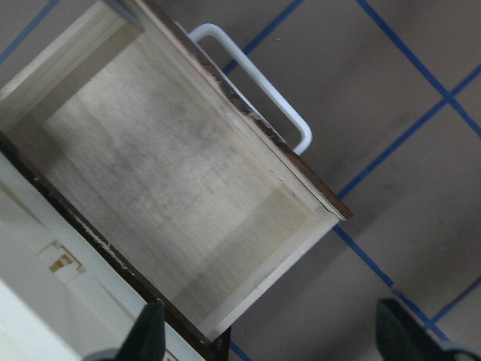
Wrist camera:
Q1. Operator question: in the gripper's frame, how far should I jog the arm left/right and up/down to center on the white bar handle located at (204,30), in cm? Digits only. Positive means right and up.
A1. [-5, 19]

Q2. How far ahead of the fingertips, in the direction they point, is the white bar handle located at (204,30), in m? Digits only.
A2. 0.21

